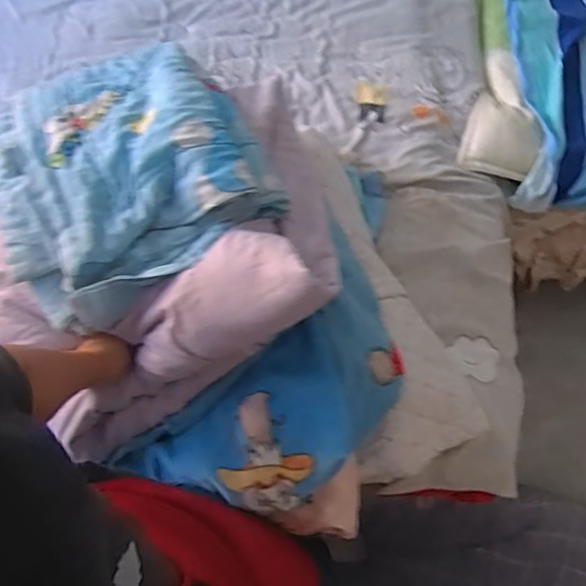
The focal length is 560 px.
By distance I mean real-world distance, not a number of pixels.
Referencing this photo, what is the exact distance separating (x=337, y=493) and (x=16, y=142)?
0.66m

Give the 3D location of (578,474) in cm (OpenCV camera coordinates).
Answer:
(66.2, 42.0, 128.8)

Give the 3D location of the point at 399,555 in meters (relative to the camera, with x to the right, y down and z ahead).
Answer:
(0.230, 0.569, 1.215)

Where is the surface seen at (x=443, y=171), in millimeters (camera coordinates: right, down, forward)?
(284, -228, 1046)

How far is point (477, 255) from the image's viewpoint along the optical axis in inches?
38.12

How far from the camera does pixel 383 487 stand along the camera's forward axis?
86.8 cm

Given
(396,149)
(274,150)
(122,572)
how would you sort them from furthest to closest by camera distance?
(396,149)
(274,150)
(122,572)

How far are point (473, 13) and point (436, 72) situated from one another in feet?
0.61

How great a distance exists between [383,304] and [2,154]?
0.59 metres

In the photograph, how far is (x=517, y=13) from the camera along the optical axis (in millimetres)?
1188

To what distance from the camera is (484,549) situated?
119.3cm

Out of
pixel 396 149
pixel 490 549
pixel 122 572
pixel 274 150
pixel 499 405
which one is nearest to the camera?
pixel 122 572

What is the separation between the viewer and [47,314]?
72.4 centimetres

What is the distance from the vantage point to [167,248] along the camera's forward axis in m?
0.72

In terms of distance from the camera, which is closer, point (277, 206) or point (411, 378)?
point (277, 206)

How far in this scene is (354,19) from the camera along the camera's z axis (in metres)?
1.19

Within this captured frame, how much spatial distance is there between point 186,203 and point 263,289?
0.16m

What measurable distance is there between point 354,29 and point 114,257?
0.78m

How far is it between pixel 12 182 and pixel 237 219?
31.1 centimetres

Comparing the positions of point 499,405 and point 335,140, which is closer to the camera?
point 499,405

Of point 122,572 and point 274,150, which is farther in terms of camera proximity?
point 274,150

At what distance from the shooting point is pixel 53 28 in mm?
1258

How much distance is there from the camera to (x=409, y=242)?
39.41 inches
